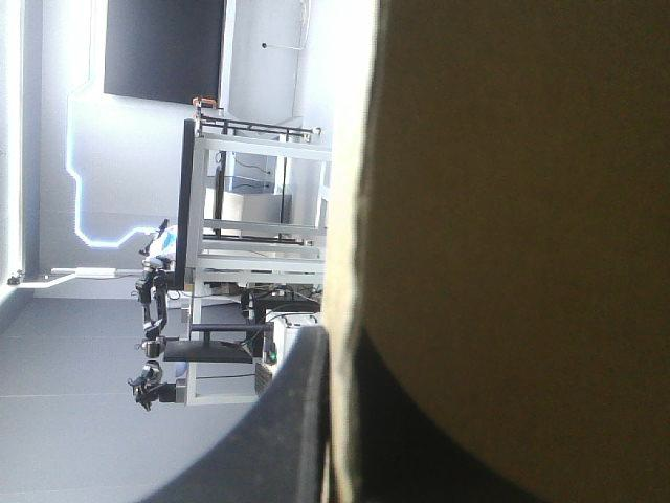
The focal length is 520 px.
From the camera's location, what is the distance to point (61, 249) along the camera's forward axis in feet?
16.601

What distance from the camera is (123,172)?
5.204 meters

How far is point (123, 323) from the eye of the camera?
4.726 m

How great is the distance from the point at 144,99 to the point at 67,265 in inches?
71.63

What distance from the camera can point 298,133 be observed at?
19.105 ft

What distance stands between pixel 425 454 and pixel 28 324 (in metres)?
5.373

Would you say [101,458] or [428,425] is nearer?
[428,425]

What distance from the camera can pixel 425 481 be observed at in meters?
0.062

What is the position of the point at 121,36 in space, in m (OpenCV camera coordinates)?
(-2.075, -1.884, 5.193)

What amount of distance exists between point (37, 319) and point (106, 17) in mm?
2948

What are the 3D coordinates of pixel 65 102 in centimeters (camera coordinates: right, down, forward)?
(-254.0, -118.2, 500.6)

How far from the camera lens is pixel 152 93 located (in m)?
5.328

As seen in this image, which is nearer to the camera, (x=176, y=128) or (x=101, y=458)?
(x=101, y=458)

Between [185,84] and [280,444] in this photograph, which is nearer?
[280,444]

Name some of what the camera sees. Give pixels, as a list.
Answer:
- board (523, 210)

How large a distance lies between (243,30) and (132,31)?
1156mm

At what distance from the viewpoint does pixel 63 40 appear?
195.27 inches

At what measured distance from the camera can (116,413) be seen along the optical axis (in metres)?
3.667
